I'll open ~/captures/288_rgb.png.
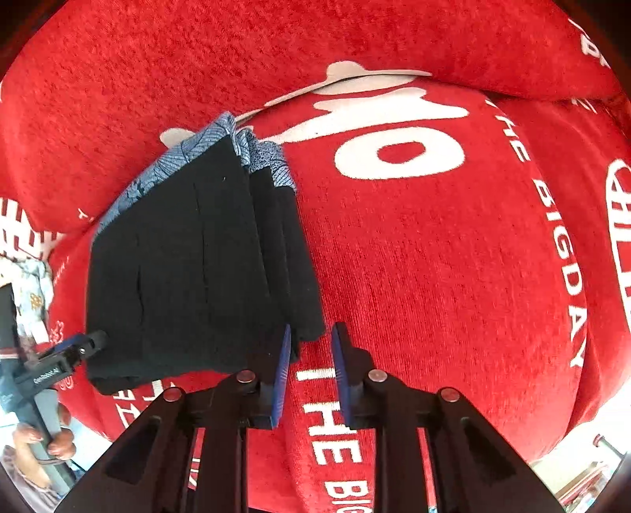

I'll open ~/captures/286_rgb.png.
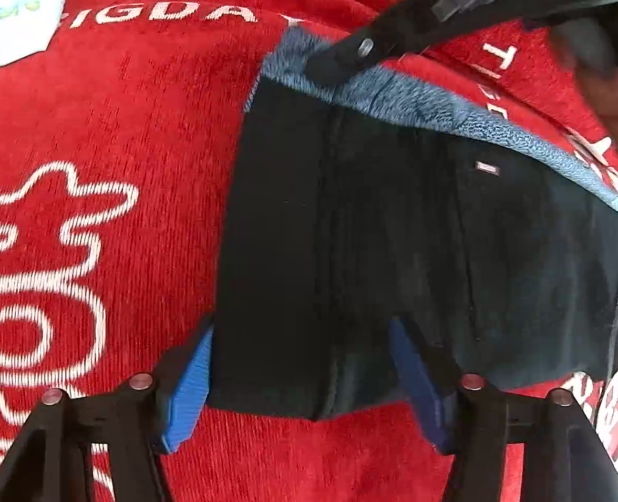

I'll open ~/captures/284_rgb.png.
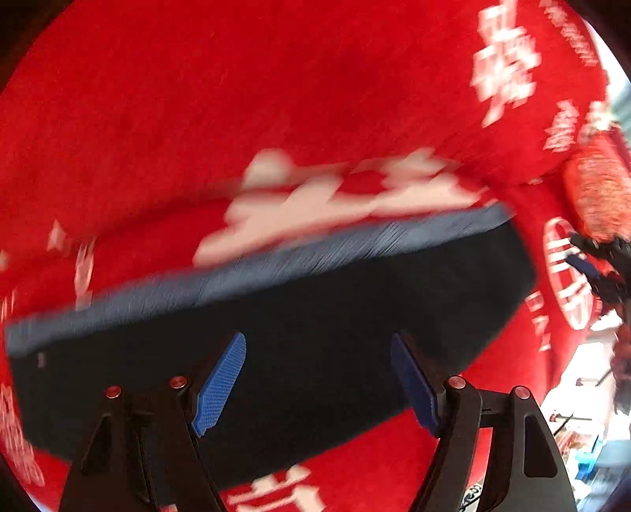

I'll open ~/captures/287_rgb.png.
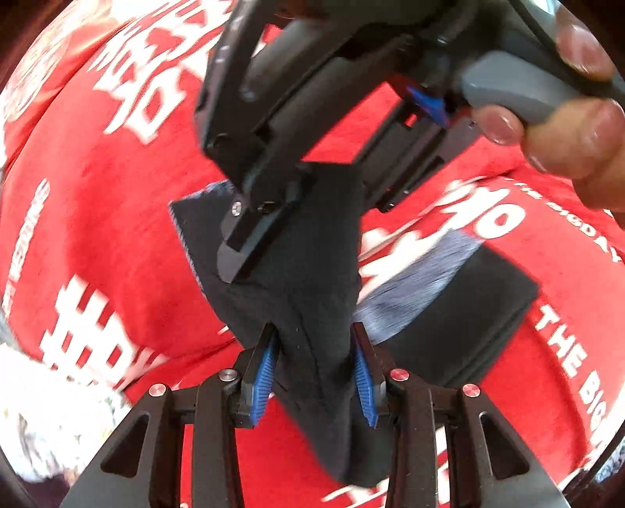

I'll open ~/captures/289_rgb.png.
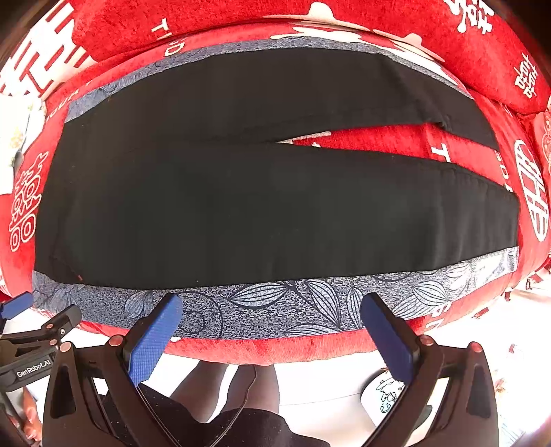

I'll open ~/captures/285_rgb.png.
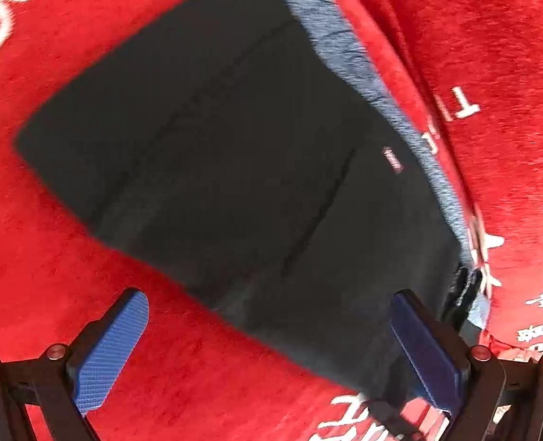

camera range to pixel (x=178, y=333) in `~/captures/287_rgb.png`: 32.7cm.
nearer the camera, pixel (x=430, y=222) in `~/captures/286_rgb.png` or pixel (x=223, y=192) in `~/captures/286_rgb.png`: Pixel (x=223, y=192) in `~/captures/286_rgb.png`.
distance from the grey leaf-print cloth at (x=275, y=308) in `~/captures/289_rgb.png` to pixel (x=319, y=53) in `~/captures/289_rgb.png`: 24.5cm.
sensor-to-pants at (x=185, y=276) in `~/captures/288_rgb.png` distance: 16.8cm.
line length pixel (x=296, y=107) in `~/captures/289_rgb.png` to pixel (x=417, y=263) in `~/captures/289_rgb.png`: 18.0cm.
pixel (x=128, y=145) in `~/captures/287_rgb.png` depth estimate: 20.7cm.
